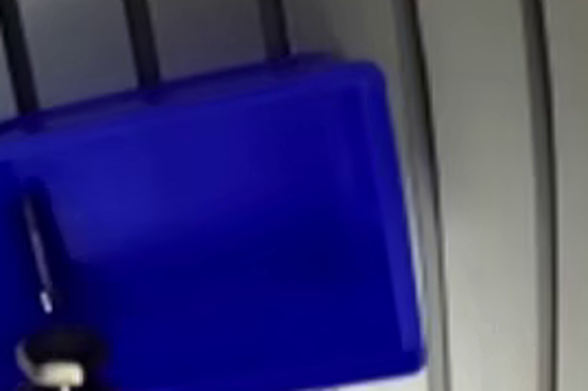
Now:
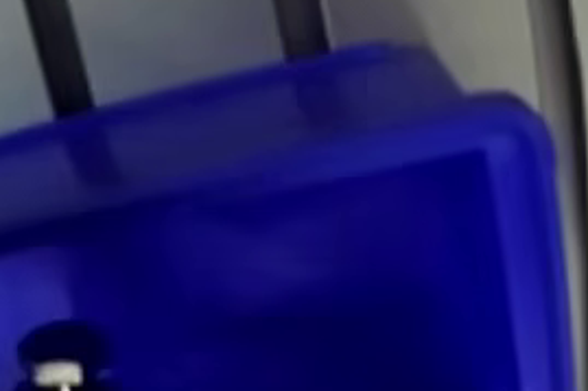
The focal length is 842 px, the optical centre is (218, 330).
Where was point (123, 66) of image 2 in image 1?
[179, 54]
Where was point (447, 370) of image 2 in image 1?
[353, 232]
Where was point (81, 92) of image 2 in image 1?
[153, 70]
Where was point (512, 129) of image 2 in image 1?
[366, 68]
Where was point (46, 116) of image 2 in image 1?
[134, 82]
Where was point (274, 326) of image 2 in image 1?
[255, 205]
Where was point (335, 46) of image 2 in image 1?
[293, 50]
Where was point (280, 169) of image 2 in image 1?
[275, 82]
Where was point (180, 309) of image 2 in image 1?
[202, 194]
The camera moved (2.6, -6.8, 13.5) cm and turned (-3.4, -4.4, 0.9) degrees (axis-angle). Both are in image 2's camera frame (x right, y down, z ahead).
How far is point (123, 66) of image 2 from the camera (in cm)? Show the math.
In image 1: (179, 54)
Lens distortion: too large to triangulate
Estimated depth ≈ 16.5 cm
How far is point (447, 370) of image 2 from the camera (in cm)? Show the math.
In image 1: (353, 232)
Lens distortion: too large to triangulate
Estimated depth ≈ 18.4 cm
